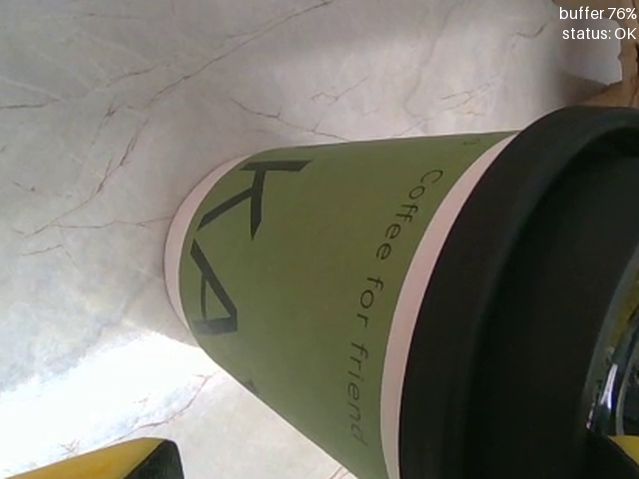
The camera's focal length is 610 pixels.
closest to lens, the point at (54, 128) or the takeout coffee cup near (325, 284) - The takeout coffee cup near (325, 284).
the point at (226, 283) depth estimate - 0.136 metres.
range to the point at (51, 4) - 0.142 metres.
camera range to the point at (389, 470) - 0.089 metres.
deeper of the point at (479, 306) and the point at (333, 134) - The point at (333, 134).
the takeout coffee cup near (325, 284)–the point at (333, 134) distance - 0.104 metres.
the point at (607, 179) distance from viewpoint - 0.086 metres.
